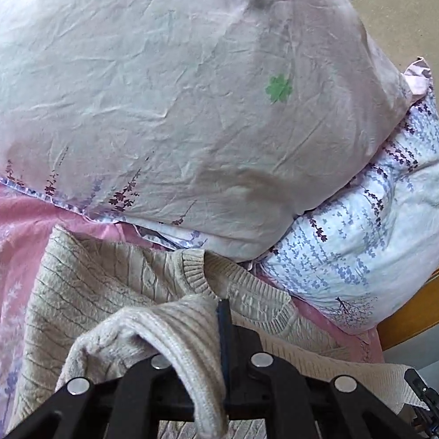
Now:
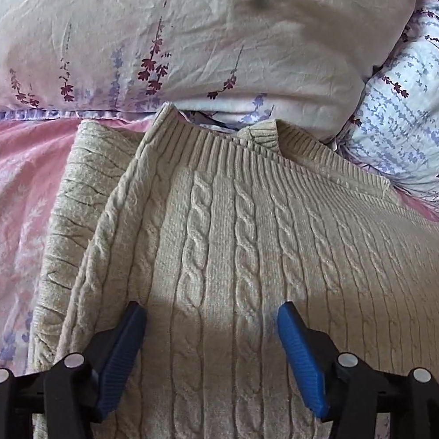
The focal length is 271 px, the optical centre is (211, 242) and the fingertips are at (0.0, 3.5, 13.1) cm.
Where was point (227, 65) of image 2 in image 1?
[179, 211]
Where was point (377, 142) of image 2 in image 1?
[287, 269]
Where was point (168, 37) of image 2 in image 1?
[141, 183]
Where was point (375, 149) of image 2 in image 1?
[284, 274]
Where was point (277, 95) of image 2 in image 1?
[211, 234]
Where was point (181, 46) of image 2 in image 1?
[148, 191]
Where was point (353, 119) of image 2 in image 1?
[272, 249]
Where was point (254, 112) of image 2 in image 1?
[190, 241]
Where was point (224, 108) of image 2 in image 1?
[167, 232]
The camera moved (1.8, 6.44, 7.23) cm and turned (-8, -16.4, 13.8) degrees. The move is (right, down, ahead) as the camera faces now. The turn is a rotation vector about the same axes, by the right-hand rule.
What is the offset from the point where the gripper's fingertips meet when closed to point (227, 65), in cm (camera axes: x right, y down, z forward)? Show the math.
In image 1: (179, 211)
Lens distortion: too large to triangulate
Depth by eye ≈ 16.3 cm
Right of the camera ≈ 1.2 cm
Down from the camera ≈ -12.6 cm
Offset = (right, down, depth) − fingertips = (1.2, -12.6, 16.3) − (0.0, 3.5, 13.1) = (1.2, -16.1, 3.2) cm
Between the fingers? no
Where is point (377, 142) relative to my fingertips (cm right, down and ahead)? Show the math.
In image 1: (287, 269)
Lens distortion: too large to triangulate
Depth by eye ≈ 24.8 cm
Right of the camera ≈ 18.7 cm
Down from the camera ≈ -11.2 cm
Offset = (right, down, depth) − fingertips = (18.7, -11.2, 24.8) − (0.0, 3.5, 13.1) = (18.7, -14.7, 11.7) cm
Between the fingers? no
